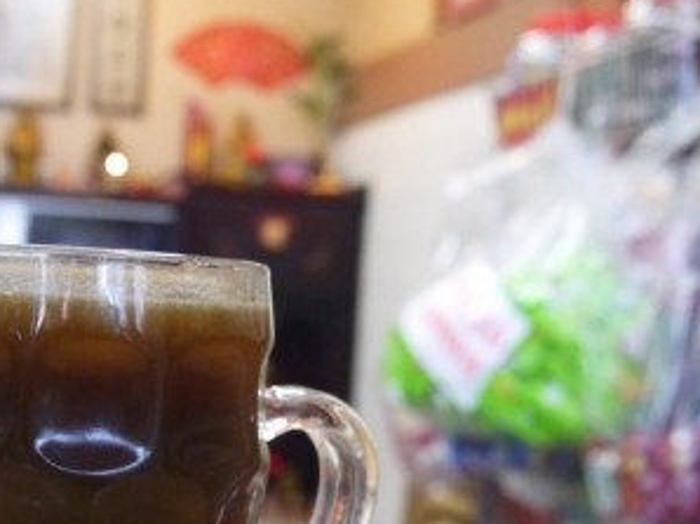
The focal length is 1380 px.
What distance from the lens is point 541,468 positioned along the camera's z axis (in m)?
2.24

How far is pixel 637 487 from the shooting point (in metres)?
2.04

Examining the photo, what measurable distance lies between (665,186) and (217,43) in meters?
3.94

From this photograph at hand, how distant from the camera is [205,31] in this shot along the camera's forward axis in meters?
5.99

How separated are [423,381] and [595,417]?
27 cm

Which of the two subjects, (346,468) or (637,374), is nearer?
(346,468)

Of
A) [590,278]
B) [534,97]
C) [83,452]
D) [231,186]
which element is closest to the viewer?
[83,452]

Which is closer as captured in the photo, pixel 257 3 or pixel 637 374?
pixel 637 374

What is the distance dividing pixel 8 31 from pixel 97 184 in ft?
2.46

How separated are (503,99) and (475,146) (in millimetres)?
1105

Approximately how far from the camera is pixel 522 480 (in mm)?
2414

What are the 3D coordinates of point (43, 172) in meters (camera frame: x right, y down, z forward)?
(-1.27, -0.38, 5.69)

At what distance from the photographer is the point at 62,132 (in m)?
5.76

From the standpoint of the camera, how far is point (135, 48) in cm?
587

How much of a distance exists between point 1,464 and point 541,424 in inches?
64.1

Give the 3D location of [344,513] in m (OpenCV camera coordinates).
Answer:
(0.00, 0.10, 0.56)

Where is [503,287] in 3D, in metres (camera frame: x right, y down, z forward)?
(0.22, 0.04, 2.05)

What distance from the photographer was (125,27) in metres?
5.87

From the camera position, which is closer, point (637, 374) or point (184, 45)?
point (637, 374)

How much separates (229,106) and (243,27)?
35 centimetres

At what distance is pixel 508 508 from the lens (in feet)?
8.72

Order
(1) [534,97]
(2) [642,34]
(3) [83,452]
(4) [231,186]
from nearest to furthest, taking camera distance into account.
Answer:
(3) [83,452] → (2) [642,34] → (1) [534,97] → (4) [231,186]

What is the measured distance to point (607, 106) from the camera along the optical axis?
262 centimetres
